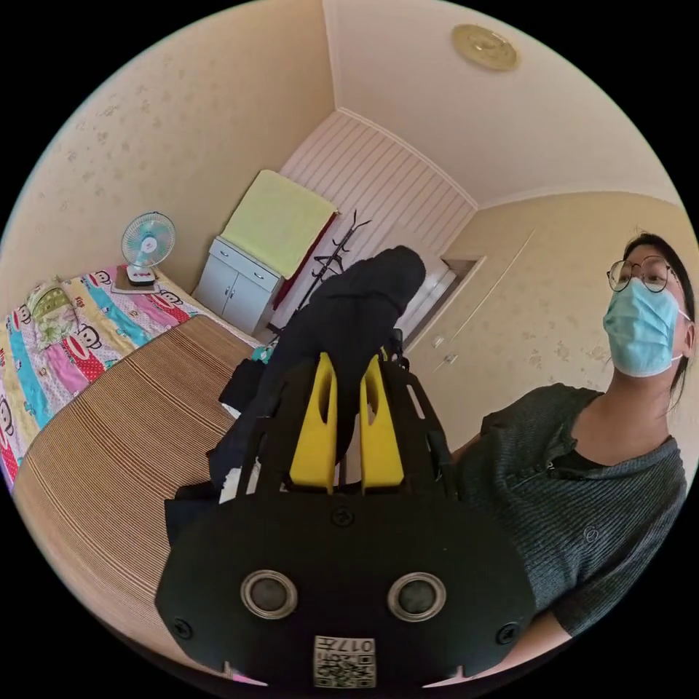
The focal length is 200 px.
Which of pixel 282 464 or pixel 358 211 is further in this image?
pixel 358 211

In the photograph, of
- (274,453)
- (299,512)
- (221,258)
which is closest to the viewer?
(299,512)

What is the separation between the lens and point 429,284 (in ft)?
6.954

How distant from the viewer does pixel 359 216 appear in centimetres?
185.8

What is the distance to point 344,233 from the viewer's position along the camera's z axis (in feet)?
6.255

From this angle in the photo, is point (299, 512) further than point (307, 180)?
No

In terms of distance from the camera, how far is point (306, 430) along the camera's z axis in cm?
7.5

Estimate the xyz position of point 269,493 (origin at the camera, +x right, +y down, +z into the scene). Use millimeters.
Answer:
(-26, 43, 52)

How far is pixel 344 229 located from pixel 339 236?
86 mm

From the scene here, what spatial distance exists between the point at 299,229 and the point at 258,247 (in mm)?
415

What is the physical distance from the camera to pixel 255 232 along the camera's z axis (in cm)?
156.7

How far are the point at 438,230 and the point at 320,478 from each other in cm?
256.3

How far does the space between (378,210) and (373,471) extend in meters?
2.400

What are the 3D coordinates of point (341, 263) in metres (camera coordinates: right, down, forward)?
(-0.105, -0.945, 1.977)

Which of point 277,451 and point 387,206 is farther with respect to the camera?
point 387,206

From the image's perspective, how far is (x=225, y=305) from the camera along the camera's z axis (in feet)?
5.778

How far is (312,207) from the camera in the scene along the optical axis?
5.174 feet

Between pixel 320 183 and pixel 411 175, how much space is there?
1022 millimetres

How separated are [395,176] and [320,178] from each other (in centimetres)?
81.9

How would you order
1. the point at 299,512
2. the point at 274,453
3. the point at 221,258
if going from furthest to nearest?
the point at 221,258, the point at 274,453, the point at 299,512

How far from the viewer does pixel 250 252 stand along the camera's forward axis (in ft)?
5.255

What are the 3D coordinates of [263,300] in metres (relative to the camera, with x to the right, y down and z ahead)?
(-0.815, -0.518, 1.763)

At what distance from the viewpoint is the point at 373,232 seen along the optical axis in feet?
6.299
